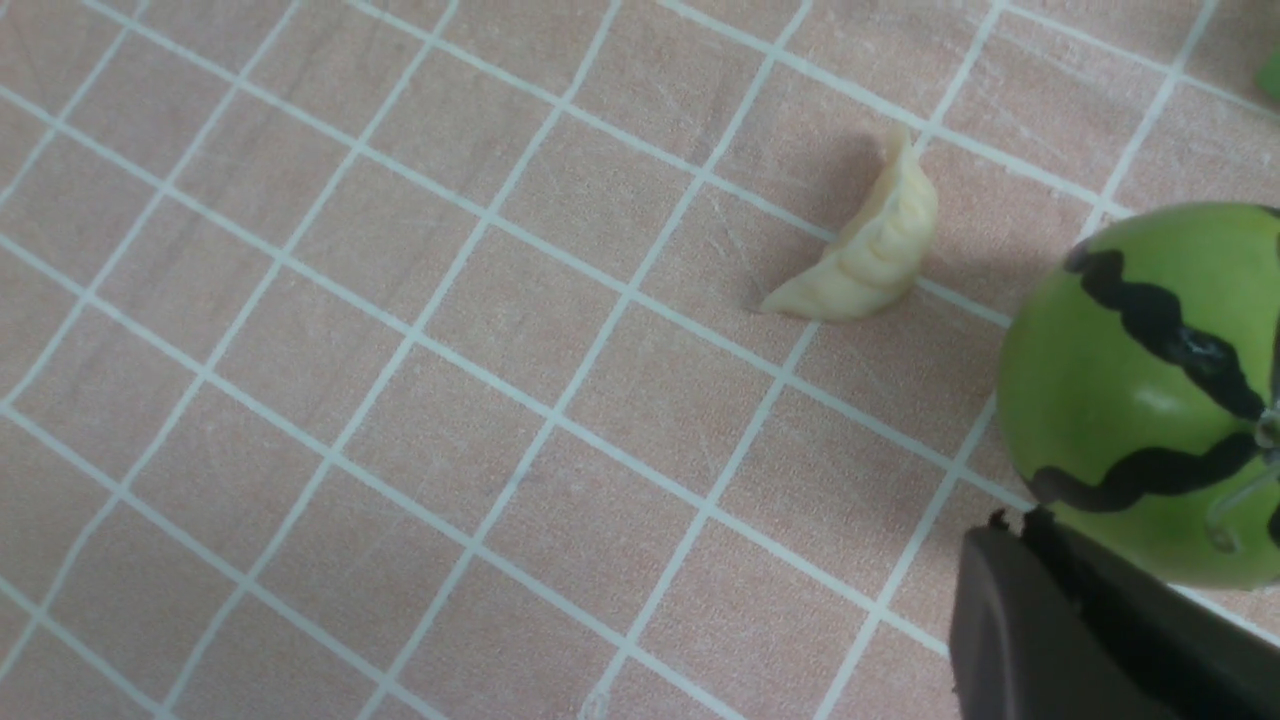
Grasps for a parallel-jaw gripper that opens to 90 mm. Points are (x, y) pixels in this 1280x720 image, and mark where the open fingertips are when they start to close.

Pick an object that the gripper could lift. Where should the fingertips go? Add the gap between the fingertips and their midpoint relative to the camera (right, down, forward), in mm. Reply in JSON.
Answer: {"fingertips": [[810, 209], [947, 311]], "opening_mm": 44, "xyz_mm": [56, -30, 234]}

